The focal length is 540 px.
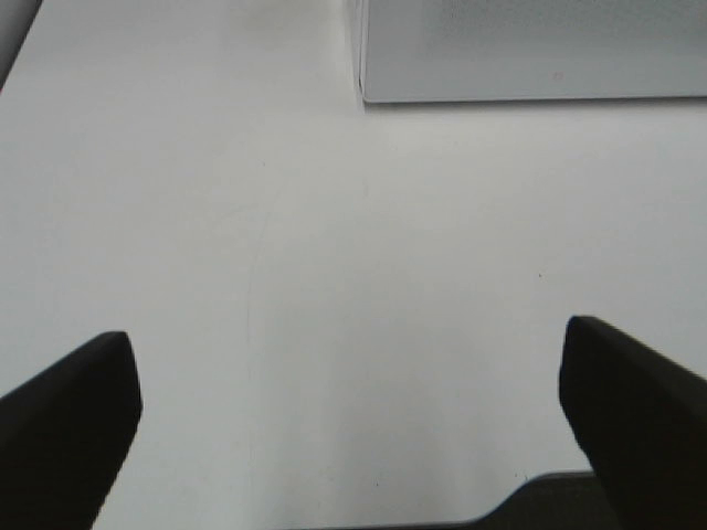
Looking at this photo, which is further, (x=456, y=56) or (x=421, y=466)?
(x=456, y=56)

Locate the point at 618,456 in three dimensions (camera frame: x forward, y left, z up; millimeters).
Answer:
(102, -49, -40)

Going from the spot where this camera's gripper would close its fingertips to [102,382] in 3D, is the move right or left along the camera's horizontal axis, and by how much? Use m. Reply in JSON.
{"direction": "left", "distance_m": 0.047}

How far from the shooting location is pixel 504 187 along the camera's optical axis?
47.7cm

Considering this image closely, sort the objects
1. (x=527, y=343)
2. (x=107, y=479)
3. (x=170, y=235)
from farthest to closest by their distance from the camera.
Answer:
1. (x=170, y=235)
2. (x=527, y=343)
3. (x=107, y=479)

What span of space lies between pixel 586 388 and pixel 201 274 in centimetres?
35.0

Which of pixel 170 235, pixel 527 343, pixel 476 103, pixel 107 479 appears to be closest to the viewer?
pixel 107 479

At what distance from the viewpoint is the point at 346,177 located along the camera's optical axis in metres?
0.48

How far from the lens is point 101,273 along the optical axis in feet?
1.38

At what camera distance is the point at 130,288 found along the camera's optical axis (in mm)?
413

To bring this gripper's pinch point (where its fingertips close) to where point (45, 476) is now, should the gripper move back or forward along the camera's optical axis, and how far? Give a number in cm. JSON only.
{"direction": "back", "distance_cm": 3.3}

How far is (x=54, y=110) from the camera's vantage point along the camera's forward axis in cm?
52.2

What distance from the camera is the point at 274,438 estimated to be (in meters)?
0.35

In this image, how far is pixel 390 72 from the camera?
48.4cm

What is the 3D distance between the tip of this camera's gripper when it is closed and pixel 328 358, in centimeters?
26.8

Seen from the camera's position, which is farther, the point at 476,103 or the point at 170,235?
the point at 476,103

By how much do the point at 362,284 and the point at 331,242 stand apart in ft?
0.15

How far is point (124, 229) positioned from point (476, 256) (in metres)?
0.28

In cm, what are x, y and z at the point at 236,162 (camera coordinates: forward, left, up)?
(48.9, 10.3, 7.0)

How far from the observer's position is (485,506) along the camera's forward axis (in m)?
0.33

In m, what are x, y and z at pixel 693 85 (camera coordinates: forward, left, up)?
(0.518, -0.322, 0.146)

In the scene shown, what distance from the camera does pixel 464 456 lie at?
13.71 inches

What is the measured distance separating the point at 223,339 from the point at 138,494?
108 millimetres

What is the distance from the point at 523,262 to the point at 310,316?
173 millimetres

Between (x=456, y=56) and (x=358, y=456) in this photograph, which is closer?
(x=358, y=456)

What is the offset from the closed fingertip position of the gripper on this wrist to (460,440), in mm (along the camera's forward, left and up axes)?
(233, -70, -97)
